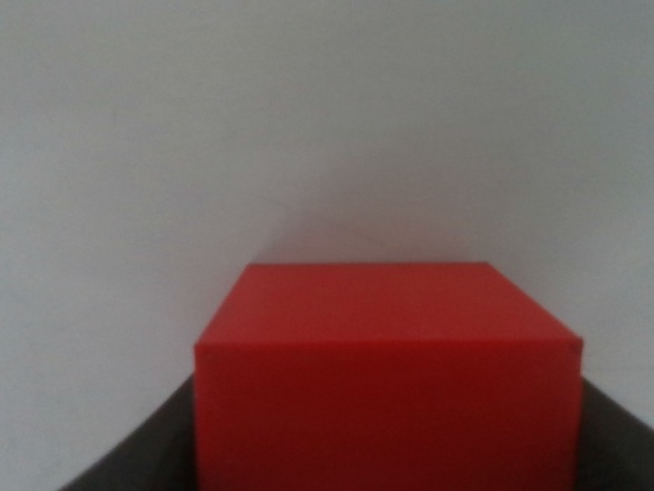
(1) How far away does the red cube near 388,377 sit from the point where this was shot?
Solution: About 8.5 cm
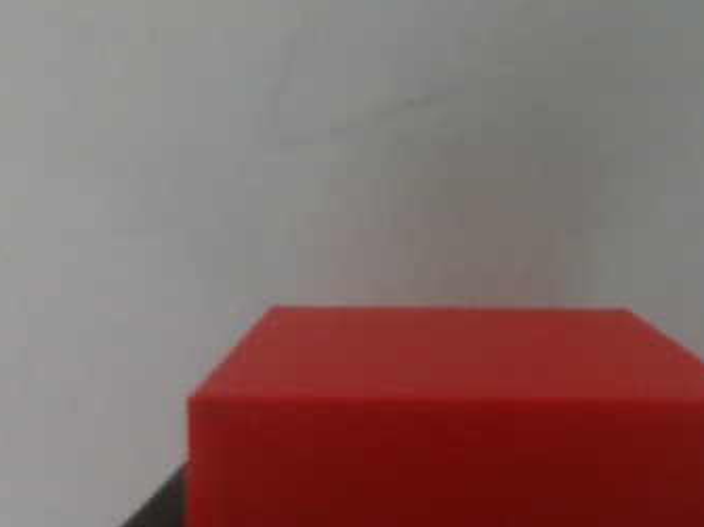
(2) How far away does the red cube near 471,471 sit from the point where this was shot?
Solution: About 8.6 cm
